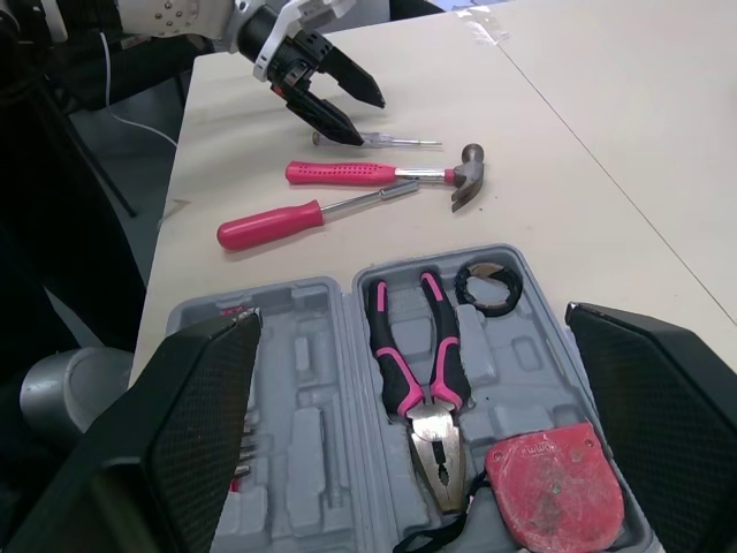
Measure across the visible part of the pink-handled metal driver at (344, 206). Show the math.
Physical span ≈ 17.5 cm
Edges: (217, 240), (418, 187)
Span in pixels = √((418 − 217)² + (240 − 187)²) = 208 px
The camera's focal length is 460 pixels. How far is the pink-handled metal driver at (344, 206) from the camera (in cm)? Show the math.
Depth = focal length × physical span ÷ span in pixels = 460 × 17.5 ÷ 208 = 38.7 cm
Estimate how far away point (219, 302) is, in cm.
31.6
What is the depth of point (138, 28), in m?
0.360
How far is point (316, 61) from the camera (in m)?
0.401
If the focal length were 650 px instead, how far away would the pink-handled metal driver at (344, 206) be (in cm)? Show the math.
Depth = focal length × physical span ÷ span in pixels = 650 × 17.5 ÷ 208 = 54.7 cm
